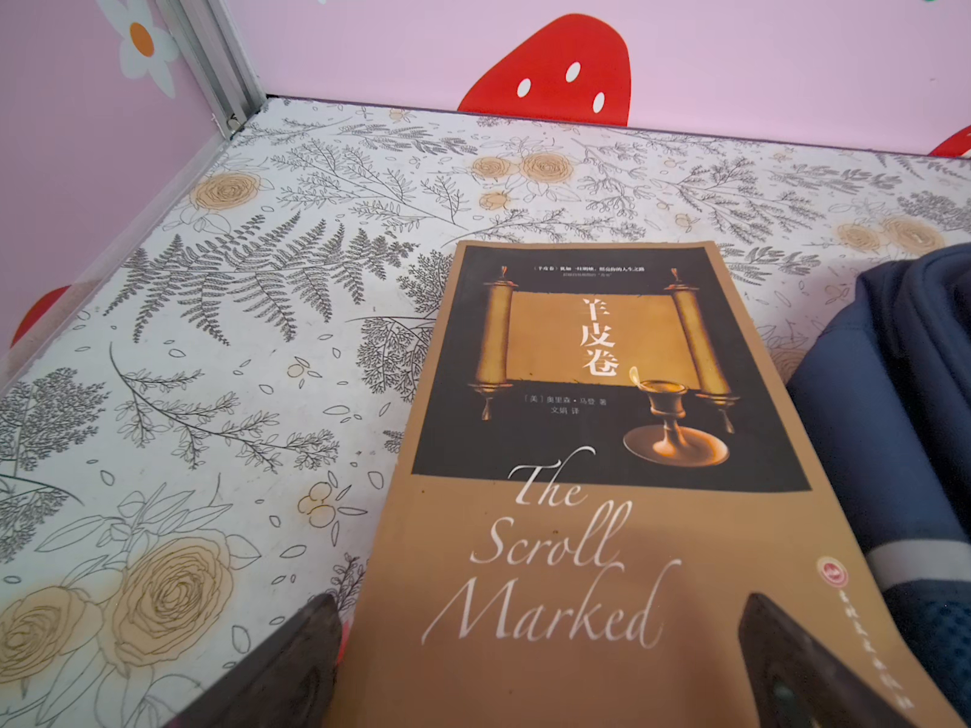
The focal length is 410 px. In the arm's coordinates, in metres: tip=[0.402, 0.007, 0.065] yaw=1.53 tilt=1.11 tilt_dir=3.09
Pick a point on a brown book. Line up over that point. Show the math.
Brown book: at (618, 569)
Where the gripper would land: (538, 628)
Gap right in the picture ≈ 0.023 m
Gap up in the picture ≈ 0.013 m
Picture right, in the arm's axes = (cos(yaw), sin(yaw)) = (cos(1.53), sin(1.53)) = (0.041, 0.999)
Picture up, in the arm's axes = (-sin(yaw), cos(yaw)) = (-0.999, 0.041)
Move = gap right × picture right + gap up × picture up = 0.023 × (0.041, 0.999) + 0.013 × (-0.999, 0.041) = (-0.012, 0.024) m
Target = tip + move = (0.402, 0.007) + (-0.012, 0.024) = (0.390, 0.031) m
Length of the move = √((-0.012)² + 0.024²) = 0.027 m
Lined up already (within 0.02 m)? 0.027 ≥ 0.02, so no
